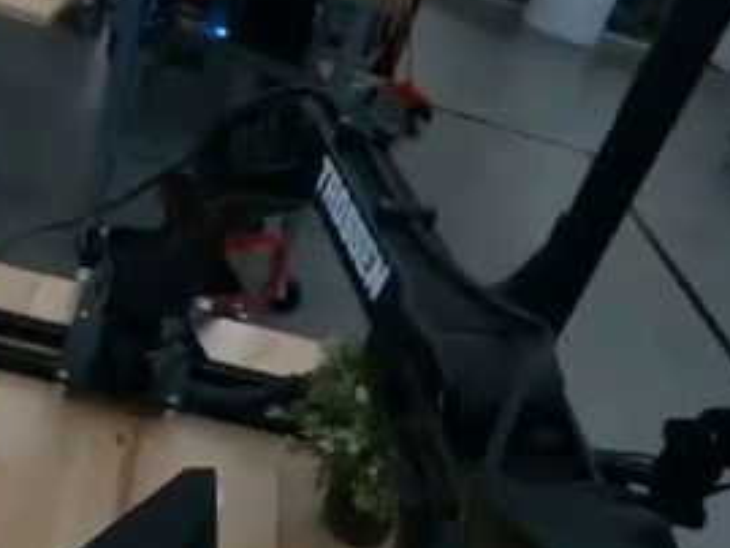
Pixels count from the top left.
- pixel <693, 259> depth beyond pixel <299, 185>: 3.517 m
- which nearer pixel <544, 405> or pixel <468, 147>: Pixel <544, 405>
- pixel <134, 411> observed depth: 0.825 m
